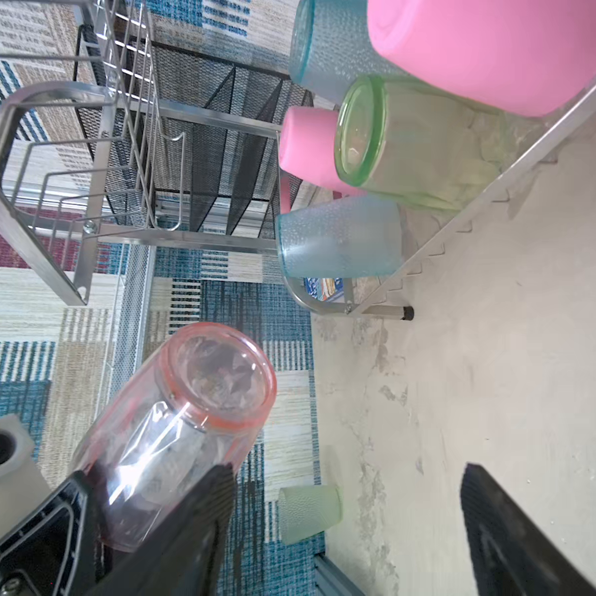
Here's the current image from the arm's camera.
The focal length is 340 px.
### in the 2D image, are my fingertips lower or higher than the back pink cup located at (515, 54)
lower

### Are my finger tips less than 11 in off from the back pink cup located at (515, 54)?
yes

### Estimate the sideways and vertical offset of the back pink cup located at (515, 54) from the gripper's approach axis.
right by 3.1 in, up by 4.3 in

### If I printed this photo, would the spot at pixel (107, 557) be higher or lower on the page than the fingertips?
lower

